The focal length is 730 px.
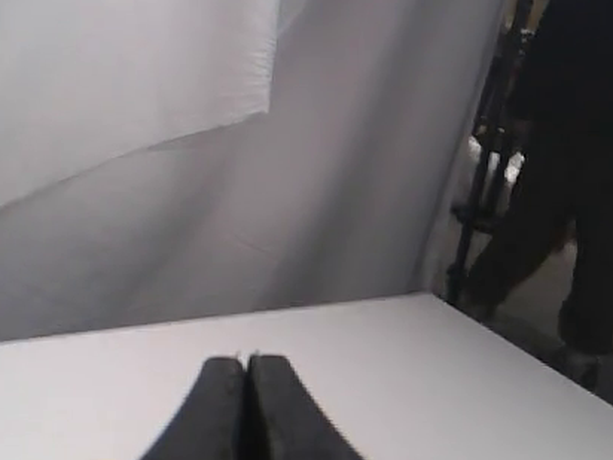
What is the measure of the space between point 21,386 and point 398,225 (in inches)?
34.23

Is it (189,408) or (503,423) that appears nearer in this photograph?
(189,408)

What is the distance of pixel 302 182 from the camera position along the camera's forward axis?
115.2 centimetres

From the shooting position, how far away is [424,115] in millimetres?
1311

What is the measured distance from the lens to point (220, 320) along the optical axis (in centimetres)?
81.9

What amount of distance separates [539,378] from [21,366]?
1.892 feet

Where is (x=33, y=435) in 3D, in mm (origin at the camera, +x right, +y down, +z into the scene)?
(-218, 164, 567)

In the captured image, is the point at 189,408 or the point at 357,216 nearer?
the point at 189,408

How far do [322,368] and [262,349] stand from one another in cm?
6.6

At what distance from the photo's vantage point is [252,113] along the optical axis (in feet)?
3.302

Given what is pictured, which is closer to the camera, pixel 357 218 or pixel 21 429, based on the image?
pixel 21 429

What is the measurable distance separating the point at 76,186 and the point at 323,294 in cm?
53.6

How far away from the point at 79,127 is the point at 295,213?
16.20 inches

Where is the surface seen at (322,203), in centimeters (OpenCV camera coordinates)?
(2.5, -4.4, 120.0)

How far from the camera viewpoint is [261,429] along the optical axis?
9.2 centimetres

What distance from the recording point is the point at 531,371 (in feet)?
2.929

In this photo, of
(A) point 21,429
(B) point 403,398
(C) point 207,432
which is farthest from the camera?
(B) point 403,398

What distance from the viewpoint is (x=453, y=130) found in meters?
1.388

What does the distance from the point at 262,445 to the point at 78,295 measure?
35.49 inches

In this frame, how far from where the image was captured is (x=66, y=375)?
2.137ft

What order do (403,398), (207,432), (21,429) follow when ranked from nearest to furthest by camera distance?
(207,432) → (21,429) → (403,398)

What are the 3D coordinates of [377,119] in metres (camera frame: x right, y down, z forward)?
(0.115, -0.181, 1.224)

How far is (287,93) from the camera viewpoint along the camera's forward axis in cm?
106.3
